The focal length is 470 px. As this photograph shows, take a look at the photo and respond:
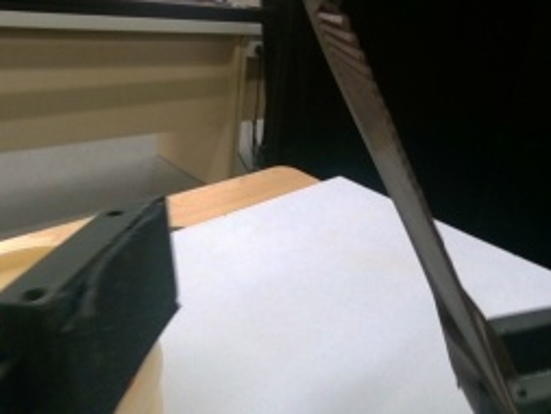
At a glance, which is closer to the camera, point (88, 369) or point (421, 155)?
point (88, 369)

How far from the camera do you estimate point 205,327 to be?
35.7 cm

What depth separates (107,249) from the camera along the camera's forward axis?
8.0 cm

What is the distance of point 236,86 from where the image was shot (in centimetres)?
190.9

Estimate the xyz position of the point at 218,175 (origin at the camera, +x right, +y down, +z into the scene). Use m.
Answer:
(-0.237, -0.137, 2.101)

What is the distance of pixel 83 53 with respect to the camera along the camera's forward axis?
4.976 feet

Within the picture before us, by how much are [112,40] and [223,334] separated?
1428 millimetres

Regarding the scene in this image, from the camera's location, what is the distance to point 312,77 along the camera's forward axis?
148.9cm

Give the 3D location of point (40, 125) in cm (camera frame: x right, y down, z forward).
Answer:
(-69.9, -24.6, 151.7)

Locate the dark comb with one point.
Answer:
(397,177)

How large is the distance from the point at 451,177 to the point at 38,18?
1.209m

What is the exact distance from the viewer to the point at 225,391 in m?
0.306

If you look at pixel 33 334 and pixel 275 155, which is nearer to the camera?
pixel 33 334

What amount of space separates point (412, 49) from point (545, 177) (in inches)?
18.98

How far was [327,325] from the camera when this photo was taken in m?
0.368

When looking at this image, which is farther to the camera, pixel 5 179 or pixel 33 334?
pixel 5 179

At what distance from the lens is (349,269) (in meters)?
0.443

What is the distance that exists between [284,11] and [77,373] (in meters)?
1.486
